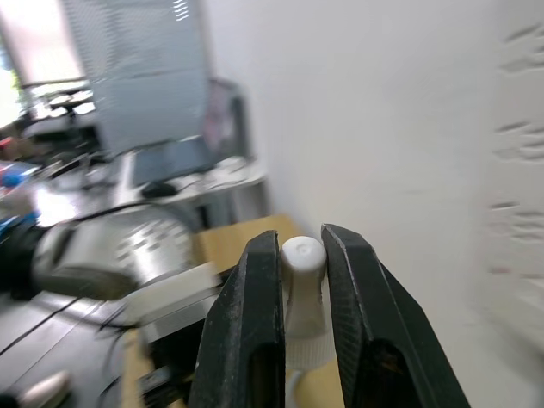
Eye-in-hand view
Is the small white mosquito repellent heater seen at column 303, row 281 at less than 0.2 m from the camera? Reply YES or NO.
YES
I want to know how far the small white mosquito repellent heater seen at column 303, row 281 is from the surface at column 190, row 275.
0.134 m
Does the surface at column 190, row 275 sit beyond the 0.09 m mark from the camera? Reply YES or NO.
YES
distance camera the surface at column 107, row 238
0.268 m
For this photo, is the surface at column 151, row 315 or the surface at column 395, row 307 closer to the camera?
The surface at column 395, row 307
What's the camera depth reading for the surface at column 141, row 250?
0.255 m
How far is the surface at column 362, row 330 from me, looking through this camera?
0.062 m
